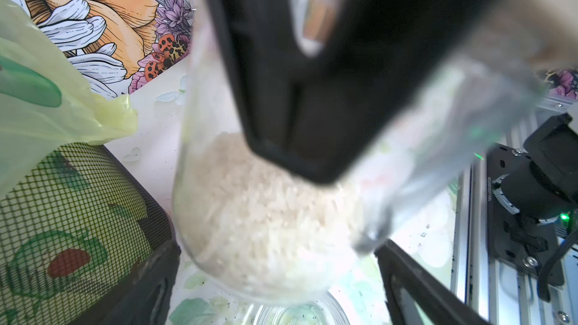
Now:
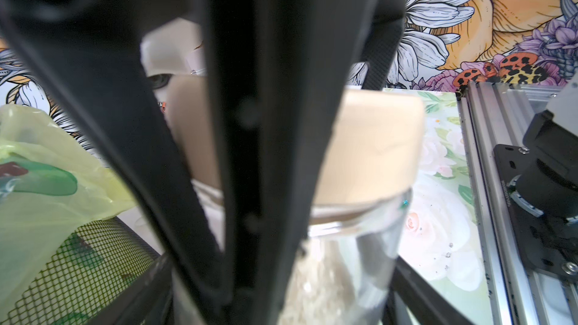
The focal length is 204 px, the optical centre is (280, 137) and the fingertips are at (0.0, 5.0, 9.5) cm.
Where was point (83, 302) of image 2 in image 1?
[67, 221]
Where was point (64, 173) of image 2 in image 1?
[45, 81]
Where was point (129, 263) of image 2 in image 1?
[117, 193]
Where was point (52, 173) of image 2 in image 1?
[31, 78]
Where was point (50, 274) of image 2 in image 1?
[30, 188]
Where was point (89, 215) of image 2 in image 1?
[74, 135]
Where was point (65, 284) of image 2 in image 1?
[47, 201]
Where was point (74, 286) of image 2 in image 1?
[57, 204]
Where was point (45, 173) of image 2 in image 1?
[22, 75]
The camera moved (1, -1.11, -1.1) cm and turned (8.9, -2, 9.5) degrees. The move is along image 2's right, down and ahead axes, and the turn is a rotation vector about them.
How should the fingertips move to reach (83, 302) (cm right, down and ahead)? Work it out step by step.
Match in image 1: (67, 221)
Lens distortion: small
With the camera's turn undone = (67, 221) rotated by (-8.9, 2, -9.5) degrees = (83, 294)
Parallax in y = 294 − 302 = -8 px, too small to triangulate
Depth ≈ 15.7 cm
Right of the camera ≈ -15.2 cm
Down from the camera ≈ 11.9 cm
Offset = (right, down, depth) − fingertips = (-15.2, 11.9, 15.7) − (0.0, 5.0, 9.5) = (-15.2, 6.9, 6.2) cm
Would the fingertips close on that exact spot? no
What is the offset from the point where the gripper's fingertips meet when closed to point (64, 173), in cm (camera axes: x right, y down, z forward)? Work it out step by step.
Match in image 1: (45, 81)
Lens distortion: small, but non-square pixels can throw off triangulation
Depth ≈ 13.1 cm
Right of the camera = (x − centre x) × depth ÷ focal length = (64 − 280) × 13.1 ÷ 204 = -13.9 cm
Down from the camera = (y − centre y) × depth ÷ focal length = (173 − 137) × 13.1 ÷ 204 = 2.3 cm
Offset = (right, down, depth) − fingertips = (-13.9, 2.3, 13.1) − (0.0, 5.0, 9.5) = (-13.9, -2.7, 3.6) cm
Would the fingertips close on that exact spot? no
